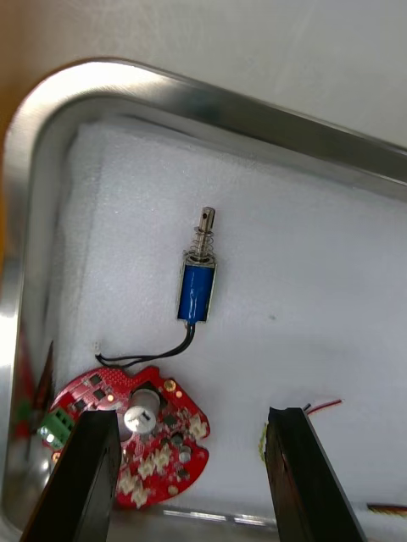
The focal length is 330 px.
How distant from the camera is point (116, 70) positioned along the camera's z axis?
0.10 meters

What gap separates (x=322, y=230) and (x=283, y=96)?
6.1 cm

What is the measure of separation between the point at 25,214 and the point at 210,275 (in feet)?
0.26

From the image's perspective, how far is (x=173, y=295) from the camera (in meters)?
0.16

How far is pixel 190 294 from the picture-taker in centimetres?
14.9

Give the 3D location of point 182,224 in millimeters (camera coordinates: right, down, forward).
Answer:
(-6, -17, 151)

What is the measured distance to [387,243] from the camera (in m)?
0.16

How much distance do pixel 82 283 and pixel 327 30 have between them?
14.9 centimetres

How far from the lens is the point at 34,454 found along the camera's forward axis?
0.617 ft

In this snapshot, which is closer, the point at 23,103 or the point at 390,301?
the point at 23,103

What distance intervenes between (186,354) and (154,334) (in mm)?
21

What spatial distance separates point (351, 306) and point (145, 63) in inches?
5.81

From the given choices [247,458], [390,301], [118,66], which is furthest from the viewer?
[247,458]

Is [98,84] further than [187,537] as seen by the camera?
No

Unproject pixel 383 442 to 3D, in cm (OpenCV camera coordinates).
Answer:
(11.7, 11.2, 20.4)

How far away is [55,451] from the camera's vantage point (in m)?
0.19

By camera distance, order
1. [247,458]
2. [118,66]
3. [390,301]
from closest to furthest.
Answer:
[118,66] → [390,301] → [247,458]

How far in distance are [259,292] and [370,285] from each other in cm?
5.7

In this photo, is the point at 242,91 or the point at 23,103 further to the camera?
the point at 242,91

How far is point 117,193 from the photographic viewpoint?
0.14m

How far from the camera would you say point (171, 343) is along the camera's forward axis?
0.568 ft

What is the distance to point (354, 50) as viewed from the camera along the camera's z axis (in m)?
0.13

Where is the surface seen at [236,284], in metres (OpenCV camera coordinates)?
(0.020, 0.010, 0.163)
